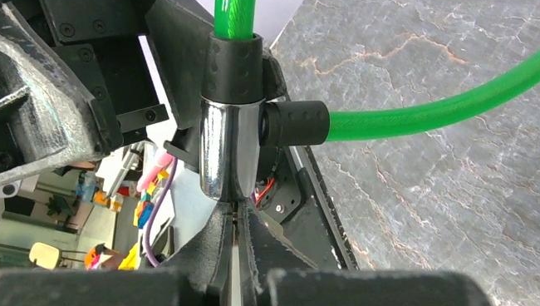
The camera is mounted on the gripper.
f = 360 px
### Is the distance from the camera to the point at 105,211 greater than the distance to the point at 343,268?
Yes.

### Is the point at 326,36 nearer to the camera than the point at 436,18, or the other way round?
point at 436,18

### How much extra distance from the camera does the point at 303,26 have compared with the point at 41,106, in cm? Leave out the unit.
49.2

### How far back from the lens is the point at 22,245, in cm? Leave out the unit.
506.7

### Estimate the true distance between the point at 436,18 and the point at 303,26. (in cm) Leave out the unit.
25.0

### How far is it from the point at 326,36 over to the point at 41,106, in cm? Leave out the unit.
47.6

